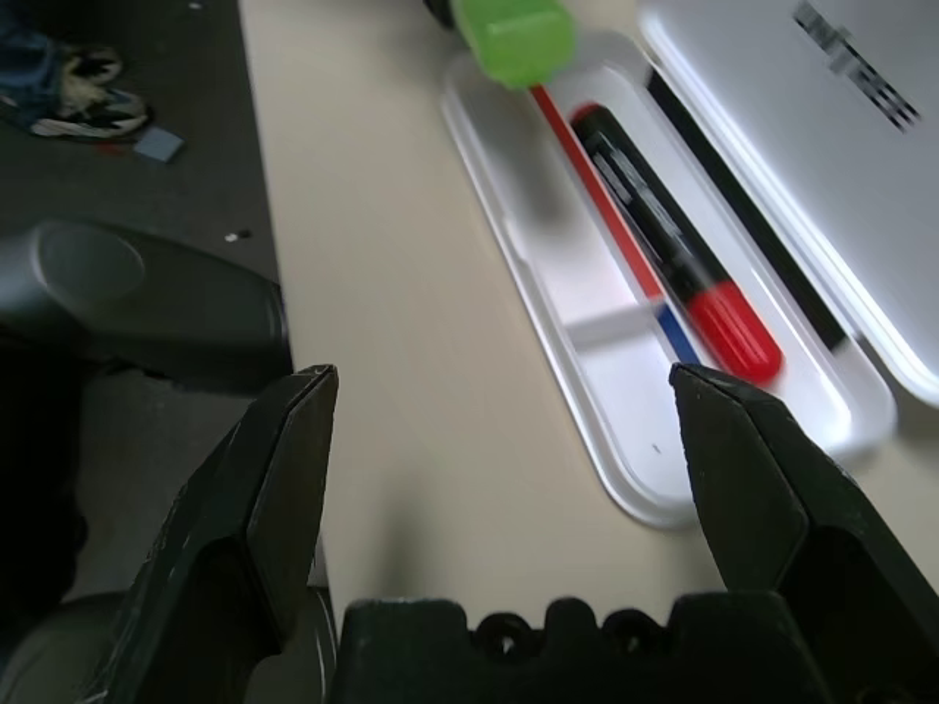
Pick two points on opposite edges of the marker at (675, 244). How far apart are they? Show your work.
Real size: about 1.8 cm
Edge pixels: (650, 262), (696, 231)
Size in pixels = sqrt((696 - 650)^2 + (262 - 231)^2) = 55 px
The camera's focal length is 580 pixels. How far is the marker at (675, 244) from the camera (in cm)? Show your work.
Depth = focal length * real size / size in pixels = 580 * 1.8 / 55 = 19.0 cm
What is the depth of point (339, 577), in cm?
15.2
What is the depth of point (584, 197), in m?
0.21
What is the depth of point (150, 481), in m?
0.92
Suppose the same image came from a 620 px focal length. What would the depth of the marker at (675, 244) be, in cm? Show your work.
Depth = focal length * real size / size in pixels = 620 * 1.8 / 55 = 20.3 cm
